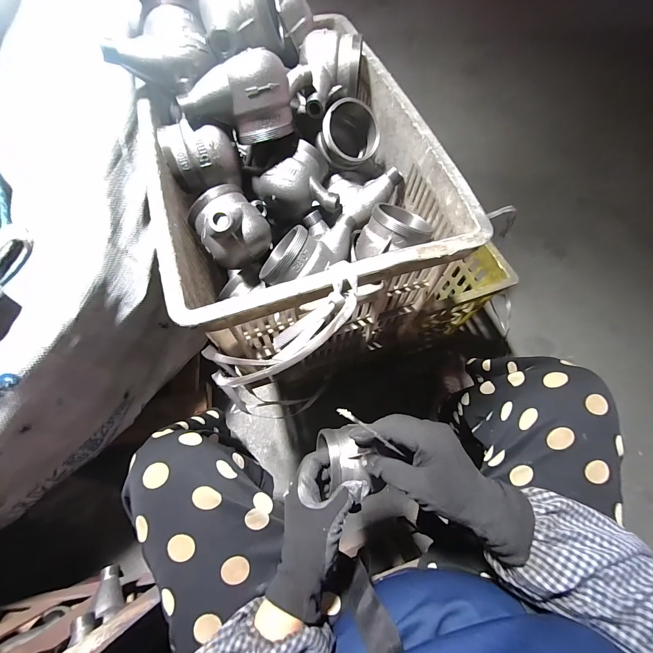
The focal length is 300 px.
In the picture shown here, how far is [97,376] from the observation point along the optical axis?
0.447 meters

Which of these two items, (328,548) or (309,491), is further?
(309,491)

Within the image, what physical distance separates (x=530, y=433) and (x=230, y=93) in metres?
0.537

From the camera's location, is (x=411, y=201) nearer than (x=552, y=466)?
No

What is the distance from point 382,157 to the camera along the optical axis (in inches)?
18.37

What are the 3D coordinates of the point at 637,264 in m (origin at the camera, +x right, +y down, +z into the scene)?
(1.284, -0.255, 1.258)

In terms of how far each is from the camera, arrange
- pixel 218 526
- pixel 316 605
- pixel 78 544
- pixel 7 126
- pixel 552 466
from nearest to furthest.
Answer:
1. pixel 316 605
2. pixel 218 526
3. pixel 552 466
4. pixel 7 126
5. pixel 78 544

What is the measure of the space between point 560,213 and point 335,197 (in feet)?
4.538

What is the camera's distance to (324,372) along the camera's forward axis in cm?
71.2

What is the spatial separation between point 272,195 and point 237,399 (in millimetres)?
300

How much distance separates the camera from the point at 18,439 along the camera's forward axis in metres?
0.385

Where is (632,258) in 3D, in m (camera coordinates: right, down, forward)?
(1.270, -0.281, 1.265)

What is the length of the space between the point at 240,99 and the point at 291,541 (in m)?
0.473

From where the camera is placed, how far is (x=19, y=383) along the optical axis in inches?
13.49

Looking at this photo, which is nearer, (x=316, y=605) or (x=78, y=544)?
(x=316, y=605)

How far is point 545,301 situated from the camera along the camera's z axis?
3.231 ft

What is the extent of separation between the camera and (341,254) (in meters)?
0.373

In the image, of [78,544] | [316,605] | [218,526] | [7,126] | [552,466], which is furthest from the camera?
[78,544]

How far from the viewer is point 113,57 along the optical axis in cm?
34.2

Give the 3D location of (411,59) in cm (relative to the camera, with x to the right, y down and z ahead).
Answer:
(53.2, -167.0, 190.7)

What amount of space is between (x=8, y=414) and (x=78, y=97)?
43.8 centimetres

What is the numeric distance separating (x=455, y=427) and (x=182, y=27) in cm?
76.7

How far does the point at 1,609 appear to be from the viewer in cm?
51.1
